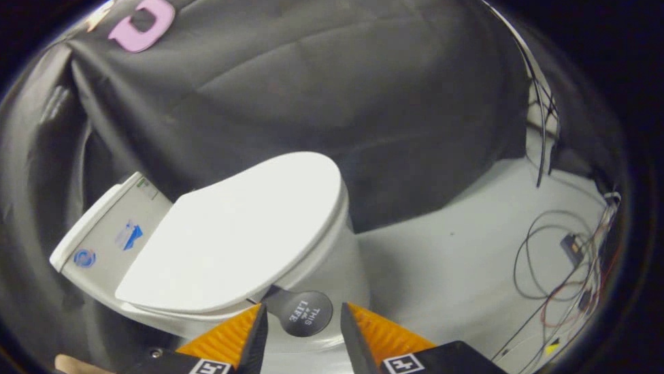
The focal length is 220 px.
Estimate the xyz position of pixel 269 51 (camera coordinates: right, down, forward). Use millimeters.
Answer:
(-112, -324, 349)

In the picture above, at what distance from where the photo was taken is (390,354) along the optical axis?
60 millimetres

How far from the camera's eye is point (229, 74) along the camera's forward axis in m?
0.376

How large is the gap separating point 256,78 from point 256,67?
0.030 meters

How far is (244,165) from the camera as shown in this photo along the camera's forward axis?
50.2cm

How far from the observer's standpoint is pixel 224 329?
74 mm

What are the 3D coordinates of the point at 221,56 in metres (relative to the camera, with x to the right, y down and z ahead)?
(-0.227, -0.348, 0.354)

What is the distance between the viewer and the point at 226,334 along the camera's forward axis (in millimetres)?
70

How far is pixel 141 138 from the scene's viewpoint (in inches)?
17.44

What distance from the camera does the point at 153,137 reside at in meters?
0.454

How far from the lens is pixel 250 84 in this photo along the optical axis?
0.396 m

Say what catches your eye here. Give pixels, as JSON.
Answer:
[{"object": "small square white fiducial marker", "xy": [209, 370]}]
